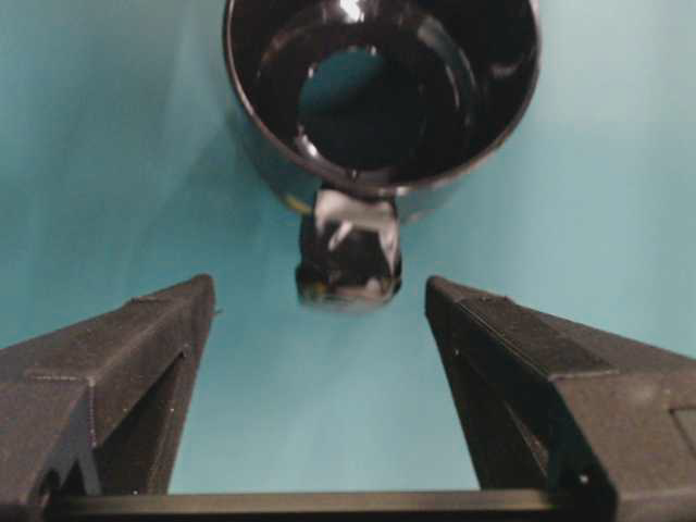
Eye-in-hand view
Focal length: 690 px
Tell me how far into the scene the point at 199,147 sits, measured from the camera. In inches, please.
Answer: It's about 8.5in away.
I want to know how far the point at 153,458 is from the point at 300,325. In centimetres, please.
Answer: Somewhere around 8.7cm.
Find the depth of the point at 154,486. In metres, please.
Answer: It's 0.126m away.
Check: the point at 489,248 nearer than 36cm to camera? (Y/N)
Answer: Y.
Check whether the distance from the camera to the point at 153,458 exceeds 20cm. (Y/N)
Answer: N.
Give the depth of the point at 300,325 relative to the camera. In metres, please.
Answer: It's about 0.209m away.
